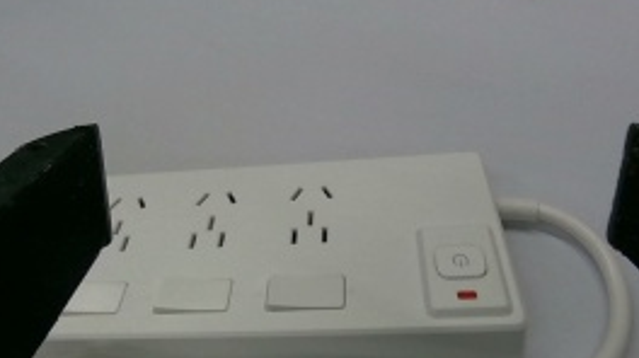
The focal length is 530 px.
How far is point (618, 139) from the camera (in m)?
0.264
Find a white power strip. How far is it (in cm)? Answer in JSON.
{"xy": [325, 264], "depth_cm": 20.5}
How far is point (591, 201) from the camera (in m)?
0.237
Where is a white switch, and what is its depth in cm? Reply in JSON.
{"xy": [296, 293], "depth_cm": 19.5}
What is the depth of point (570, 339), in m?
0.192
